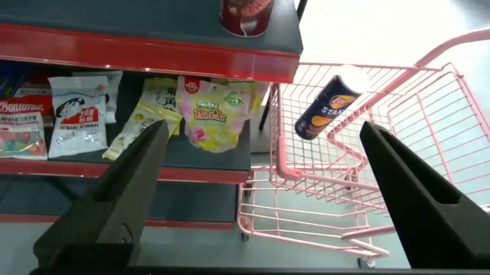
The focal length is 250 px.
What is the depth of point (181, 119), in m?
0.727
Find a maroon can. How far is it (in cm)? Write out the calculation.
Location: (246, 14)
Edges: (220, 18), (269, 18)
Size in the image = 269 − 220 = 49 px
Actual size ≈ 6.0 cm
Depth = focal length × actual size ÷ size in the image = 250 × 6.0 ÷ 49 = 30.6 cm
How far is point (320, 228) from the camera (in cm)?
113.7
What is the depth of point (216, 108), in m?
0.581
